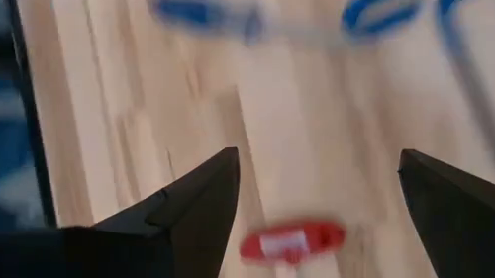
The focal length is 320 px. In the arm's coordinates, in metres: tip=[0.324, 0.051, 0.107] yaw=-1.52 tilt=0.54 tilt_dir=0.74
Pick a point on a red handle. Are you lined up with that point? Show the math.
Red handle: pixel (290, 241)
Where the gripper would land: (366, 145)
Gap right in the image ≈ -0.048 m
Gap up in the image ≈ -0.064 m
Image right, in the arm's axes = (cos(yaw), sin(yaw)) = (cos(-1.52), sin(-1.52)) = (0.051, -0.999)
Image up, in the arm's axes = (-sin(yaw), cos(yaw)) = (0.999, 0.051)
Move = gap right · image right + gap up · image up = -0.048 · (0.051, -0.999) + (-0.064) · (0.999, 0.051) = (-0.066, 0.045) m
Goal = tip + move = (0.324, 0.051) + (-0.066, 0.045) = (0.258, 0.096) m
Distance to move = √((-0.066)² + 0.045²) = 0.080 m
Lined up (within 0.02 m)? 0.080 ≥ 0.02, so no
